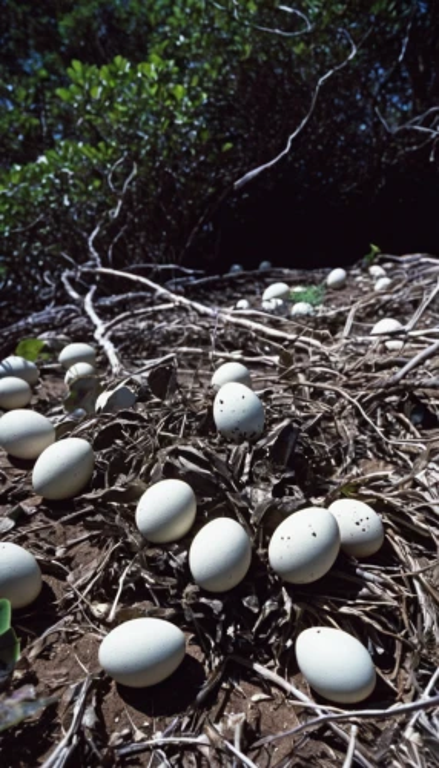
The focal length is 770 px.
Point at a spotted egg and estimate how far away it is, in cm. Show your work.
Pixel: (304, 546)
Edges: (283, 578), (327, 510)
Apparent size = sqrt((327 - 283)^2 + (578 - 510)^2) = 81 px
Physical size: about 6.2 cm
Depth = focal length * physical size / apparent size = 770 * 6.2 / 81 = 58.9 cm
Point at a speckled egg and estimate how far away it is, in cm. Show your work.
Pixel: (141, 652)
Edges: (100, 662), (184, 641)
Apparent size = sqrt((184 - 100)^2 + (662 - 641)^2) = 87 px
Physical size: about 6.4 cm
Depth = focal length * physical size / apparent size = 770 * 6.4 / 87 = 56.6 cm
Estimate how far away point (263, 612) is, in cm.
60.1
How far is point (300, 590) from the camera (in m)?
0.615
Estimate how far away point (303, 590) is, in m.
0.616
